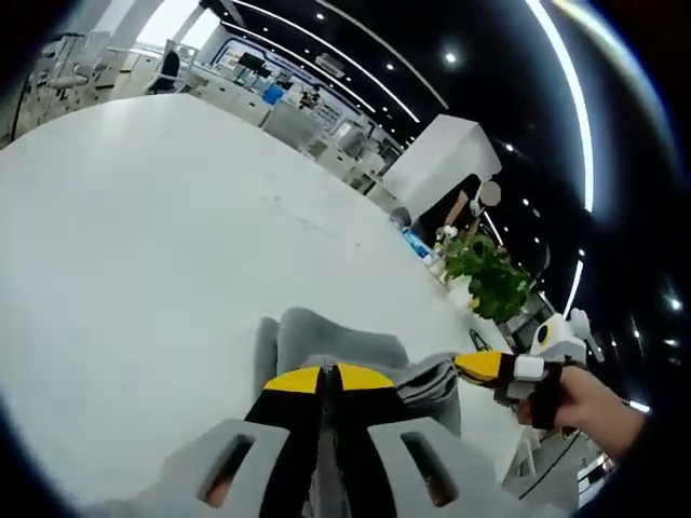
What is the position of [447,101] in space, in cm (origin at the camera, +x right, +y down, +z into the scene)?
(200.5, -291.6, 303.7)

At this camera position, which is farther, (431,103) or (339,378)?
(431,103)

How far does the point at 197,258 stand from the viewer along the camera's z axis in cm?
18.7

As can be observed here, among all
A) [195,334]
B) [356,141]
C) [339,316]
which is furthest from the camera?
[356,141]

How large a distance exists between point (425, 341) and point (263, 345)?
32.3 centimetres

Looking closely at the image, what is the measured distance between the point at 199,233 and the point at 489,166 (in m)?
4.321

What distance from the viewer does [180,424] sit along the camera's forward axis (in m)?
0.084

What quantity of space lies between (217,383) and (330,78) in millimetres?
7204

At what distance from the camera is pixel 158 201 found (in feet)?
0.622

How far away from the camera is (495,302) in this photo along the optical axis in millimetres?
608

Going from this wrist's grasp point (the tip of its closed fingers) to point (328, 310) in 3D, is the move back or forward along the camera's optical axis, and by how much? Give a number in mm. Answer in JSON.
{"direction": "forward", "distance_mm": 144}

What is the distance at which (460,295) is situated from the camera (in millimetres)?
766

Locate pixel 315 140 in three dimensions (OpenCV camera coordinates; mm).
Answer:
(-261, -1455, 2462)

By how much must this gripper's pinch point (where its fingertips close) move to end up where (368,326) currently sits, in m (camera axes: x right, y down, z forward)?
(0.045, 0.037, 0.176)

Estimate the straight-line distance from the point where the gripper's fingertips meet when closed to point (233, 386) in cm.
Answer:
7.8

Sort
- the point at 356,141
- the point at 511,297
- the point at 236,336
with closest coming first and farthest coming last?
the point at 236,336 → the point at 511,297 → the point at 356,141

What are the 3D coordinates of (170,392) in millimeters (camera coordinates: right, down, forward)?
(-103, 80, 94)

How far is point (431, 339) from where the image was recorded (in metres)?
0.408

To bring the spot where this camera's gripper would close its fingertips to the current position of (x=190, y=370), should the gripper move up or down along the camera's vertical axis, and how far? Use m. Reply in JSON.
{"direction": "down", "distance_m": 0.021}

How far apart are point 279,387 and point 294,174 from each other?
0.590 m

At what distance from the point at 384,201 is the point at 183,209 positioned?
3448mm

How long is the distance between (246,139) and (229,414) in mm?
656

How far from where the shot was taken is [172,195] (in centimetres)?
21.2

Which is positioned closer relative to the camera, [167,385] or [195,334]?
[167,385]

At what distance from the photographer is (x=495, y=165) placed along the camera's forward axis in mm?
3069

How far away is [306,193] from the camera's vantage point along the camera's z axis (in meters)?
0.526

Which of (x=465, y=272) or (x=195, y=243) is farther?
(x=465, y=272)
